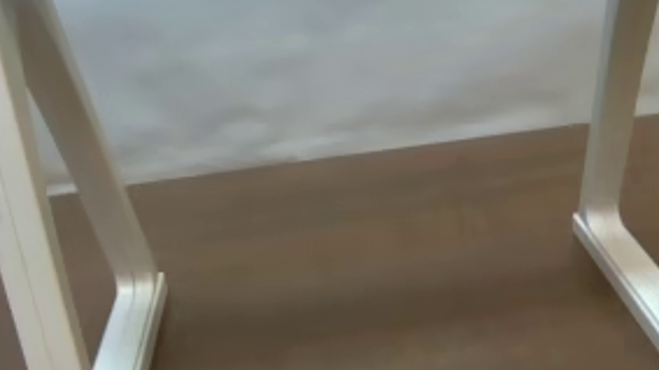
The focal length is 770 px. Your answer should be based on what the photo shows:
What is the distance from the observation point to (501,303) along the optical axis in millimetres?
423

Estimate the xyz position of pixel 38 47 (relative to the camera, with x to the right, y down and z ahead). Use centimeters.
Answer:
(-13.1, -6.2, 37.2)

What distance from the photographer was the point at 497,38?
0.619 meters

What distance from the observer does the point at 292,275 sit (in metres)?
0.482

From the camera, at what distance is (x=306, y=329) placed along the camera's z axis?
0.427 meters

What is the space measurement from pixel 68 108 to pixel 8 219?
99 millimetres

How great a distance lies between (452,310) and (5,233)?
23.1cm

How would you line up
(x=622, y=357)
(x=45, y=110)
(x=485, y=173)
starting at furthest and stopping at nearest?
(x=485, y=173), (x=45, y=110), (x=622, y=357)

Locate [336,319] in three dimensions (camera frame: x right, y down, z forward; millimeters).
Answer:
(5, 77, 432)

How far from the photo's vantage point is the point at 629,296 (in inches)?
15.53

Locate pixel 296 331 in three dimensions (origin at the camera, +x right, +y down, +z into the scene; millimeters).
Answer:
(-17, 83, 428)

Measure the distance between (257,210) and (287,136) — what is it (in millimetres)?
92

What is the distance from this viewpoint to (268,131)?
25.16 inches

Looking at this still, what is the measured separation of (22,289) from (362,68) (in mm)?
369

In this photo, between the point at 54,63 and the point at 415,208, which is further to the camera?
the point at 415,208

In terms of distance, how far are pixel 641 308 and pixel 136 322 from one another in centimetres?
27.4

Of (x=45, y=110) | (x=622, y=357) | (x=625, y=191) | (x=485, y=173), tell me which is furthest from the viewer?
(x=485, y=173)

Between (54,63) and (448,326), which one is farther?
(448,326)

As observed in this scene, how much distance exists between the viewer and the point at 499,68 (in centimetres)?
62.8

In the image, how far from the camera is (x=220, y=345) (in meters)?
0.425

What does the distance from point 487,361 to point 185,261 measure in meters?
0.228

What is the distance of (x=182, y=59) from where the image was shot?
616 millimetres
